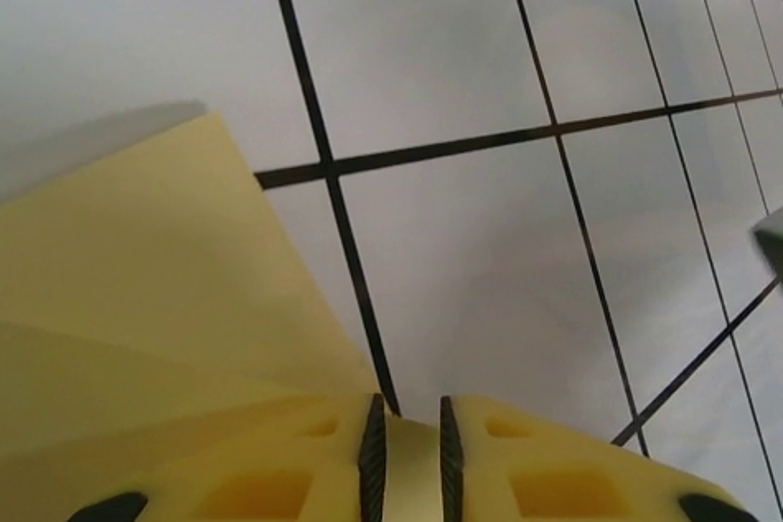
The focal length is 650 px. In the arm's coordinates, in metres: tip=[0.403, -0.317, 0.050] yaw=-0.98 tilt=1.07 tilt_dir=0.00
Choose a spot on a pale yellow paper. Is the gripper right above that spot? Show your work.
Pale yellow paper: pixel (96, 284)
Where the gripper would land: (263, 423)
Offset right in the picture ≈ -0.034 m
Offset up in the picture ≈ 0.021 m
Picture right, in the arm's axes = (cos(yaw), sin(yaw)) = (cos(-0.98), sin(-0.98)) = (0.557, -0.830)
Picture up, in the arm's axes = (-sin(yaw), cos(yaw)) = (0.830, 0.557)
Move = offset right × picture right + offset up × picture up = -0.034 × (0.557, -0.830) + 0.021 × (0.830, 0.557) = (-0.002, 0.040) m
New position = tip + move = (0.403, -0.317) + (-0.002, 0.040) = (0.401, -0.277) m
Length of the move = √((-0.002)² + 0.040²) = 0.040 m
Lined up (within 0.02 m)? 0.040 ≥ 0.02, so no
